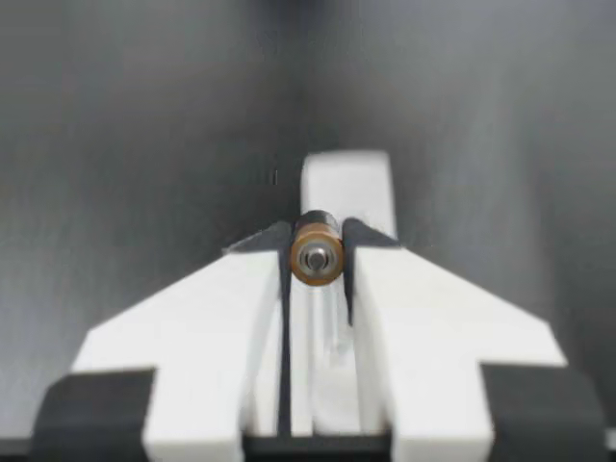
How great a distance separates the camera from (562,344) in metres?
0.292

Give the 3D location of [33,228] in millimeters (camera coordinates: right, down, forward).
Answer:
(-148, -6, 332)

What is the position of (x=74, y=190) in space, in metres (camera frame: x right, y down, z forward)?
(-0.130, -0.028, 0.345)

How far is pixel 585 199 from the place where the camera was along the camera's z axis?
0.334m

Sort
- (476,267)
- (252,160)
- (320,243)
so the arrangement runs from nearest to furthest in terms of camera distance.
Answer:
(320,243) < (476,267) < (252,160)

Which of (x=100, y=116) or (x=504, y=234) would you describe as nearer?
(x=504, y=234)

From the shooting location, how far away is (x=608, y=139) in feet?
1.163

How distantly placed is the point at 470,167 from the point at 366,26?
0.424 feet

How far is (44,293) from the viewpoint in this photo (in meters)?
0.313

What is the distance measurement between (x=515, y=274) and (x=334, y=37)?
0.197m

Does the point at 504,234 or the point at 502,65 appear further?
the point at 502,65

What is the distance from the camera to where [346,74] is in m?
0.385

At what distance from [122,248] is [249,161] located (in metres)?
0.086

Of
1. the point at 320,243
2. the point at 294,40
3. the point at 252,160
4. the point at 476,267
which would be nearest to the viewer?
the point at 320,243

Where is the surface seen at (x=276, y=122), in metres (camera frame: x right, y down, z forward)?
(-0.017, -0.070, 0.366)

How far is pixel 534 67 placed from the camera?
0.384 metres

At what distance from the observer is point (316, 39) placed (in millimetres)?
401

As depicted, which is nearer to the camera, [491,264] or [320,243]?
[320,243]

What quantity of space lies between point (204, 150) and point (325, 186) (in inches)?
3.38

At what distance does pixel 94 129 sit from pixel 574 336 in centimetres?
28.8

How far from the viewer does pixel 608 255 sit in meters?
0.316

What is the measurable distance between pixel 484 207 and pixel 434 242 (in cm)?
3.6

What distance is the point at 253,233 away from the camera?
32.8cm
